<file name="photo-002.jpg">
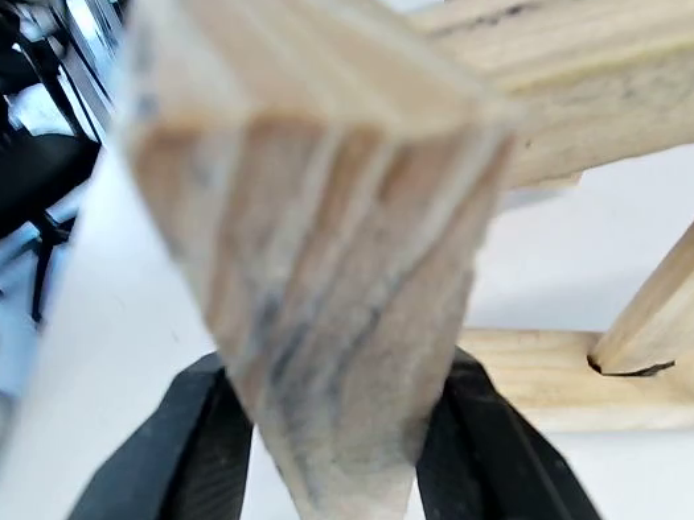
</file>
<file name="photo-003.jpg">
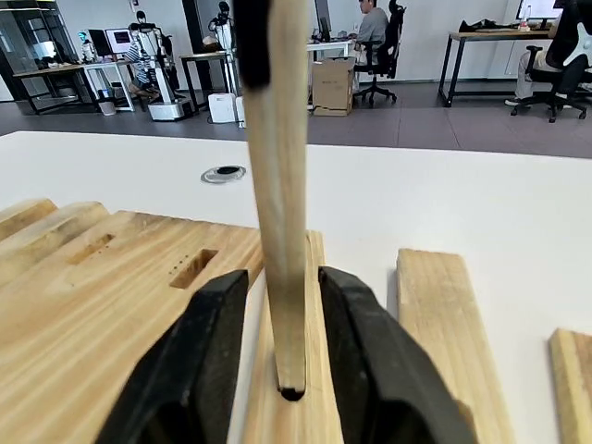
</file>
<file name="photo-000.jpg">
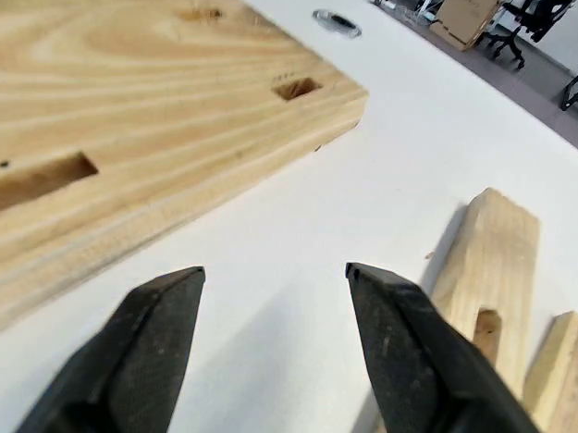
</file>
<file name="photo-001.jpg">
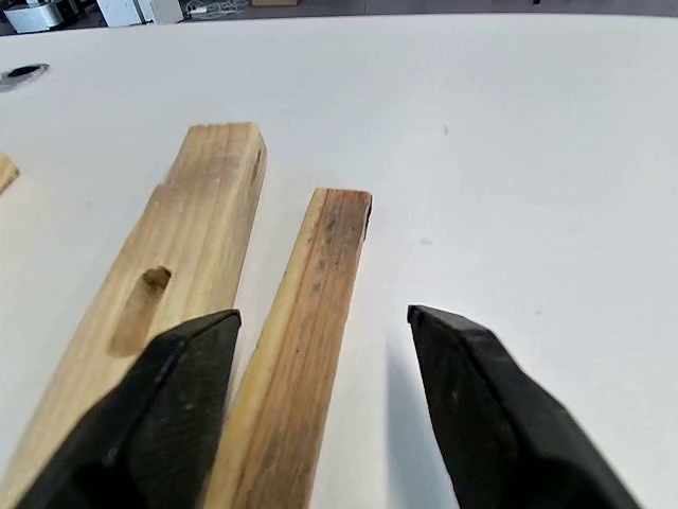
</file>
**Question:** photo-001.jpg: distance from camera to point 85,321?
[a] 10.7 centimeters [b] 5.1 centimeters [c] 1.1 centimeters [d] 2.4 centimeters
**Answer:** a

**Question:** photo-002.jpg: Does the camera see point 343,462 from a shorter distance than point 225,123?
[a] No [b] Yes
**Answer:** a

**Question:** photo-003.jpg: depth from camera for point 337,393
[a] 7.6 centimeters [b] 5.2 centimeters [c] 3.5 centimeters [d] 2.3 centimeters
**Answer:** a

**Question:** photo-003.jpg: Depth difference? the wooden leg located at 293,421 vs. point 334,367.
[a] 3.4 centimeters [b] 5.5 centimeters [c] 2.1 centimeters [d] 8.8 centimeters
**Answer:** a

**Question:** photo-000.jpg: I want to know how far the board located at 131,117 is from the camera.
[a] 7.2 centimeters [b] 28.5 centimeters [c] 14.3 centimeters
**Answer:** c

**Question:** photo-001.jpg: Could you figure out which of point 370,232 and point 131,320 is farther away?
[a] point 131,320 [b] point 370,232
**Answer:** b

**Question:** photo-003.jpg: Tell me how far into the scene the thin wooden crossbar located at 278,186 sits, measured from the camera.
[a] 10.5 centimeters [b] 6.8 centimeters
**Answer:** b

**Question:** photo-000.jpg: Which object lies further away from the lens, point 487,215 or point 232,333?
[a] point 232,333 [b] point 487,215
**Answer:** b

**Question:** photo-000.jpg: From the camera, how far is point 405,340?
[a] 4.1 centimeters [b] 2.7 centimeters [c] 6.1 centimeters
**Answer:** c

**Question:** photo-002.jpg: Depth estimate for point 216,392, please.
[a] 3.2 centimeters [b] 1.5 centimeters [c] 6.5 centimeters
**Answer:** c

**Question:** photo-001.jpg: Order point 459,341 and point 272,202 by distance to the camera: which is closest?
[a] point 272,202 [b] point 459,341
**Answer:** b

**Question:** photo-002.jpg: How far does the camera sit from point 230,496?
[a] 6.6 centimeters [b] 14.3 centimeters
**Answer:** a

